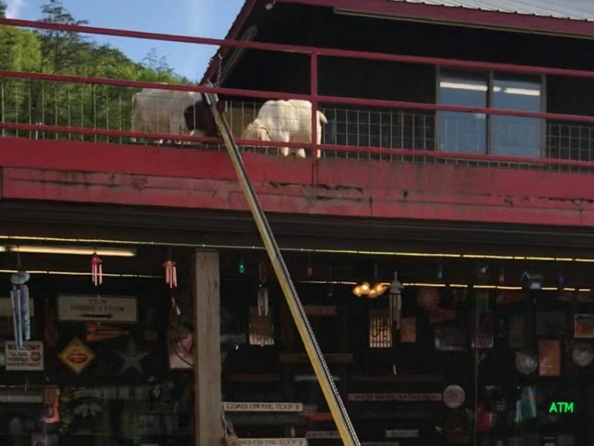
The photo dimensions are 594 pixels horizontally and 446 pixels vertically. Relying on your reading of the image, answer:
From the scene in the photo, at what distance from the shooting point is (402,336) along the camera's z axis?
1098 centimetres

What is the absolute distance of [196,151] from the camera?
7.10 metres

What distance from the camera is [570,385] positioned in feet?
37.7

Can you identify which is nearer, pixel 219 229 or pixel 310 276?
pixel 219 229

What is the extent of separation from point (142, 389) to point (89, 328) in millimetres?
1087

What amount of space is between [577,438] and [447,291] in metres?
3.11

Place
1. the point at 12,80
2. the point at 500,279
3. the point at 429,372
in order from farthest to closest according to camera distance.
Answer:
the point at 12,80
the point at 429,372
the point at 500,279

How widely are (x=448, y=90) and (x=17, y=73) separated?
21.0ft

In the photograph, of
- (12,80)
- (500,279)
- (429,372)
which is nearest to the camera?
(500,279)

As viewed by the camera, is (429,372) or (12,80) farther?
(12,80)

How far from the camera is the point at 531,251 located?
8293mm

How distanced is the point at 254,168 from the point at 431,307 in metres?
4.79

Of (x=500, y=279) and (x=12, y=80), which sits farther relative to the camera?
(x=12, y=80)

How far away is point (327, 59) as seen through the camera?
35.0 feet

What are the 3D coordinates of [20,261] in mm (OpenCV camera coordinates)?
(-2989, 412, 8162)

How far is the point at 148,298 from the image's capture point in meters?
10.1

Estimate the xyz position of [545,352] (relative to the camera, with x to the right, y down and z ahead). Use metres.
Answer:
(3.76, 1.96, 11.41)

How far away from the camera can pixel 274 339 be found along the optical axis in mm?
10501

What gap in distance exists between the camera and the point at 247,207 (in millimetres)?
7112

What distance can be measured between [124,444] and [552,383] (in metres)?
6.36

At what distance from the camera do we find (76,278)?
9.88 metres

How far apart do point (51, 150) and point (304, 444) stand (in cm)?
390

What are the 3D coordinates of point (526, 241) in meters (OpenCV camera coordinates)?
(2.44, 0.20, 8.01)
